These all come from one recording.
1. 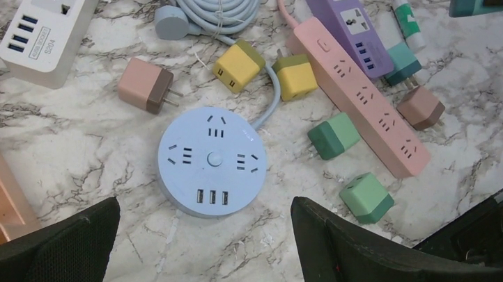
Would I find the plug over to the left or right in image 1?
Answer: Left
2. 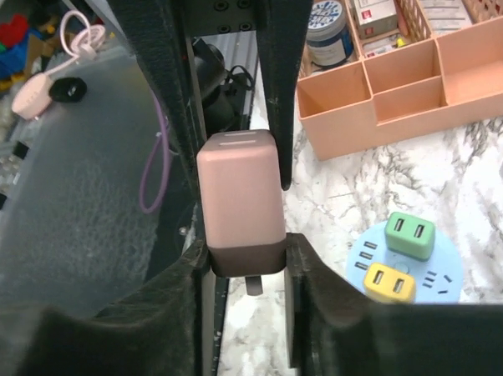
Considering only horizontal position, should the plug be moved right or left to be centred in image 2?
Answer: Left
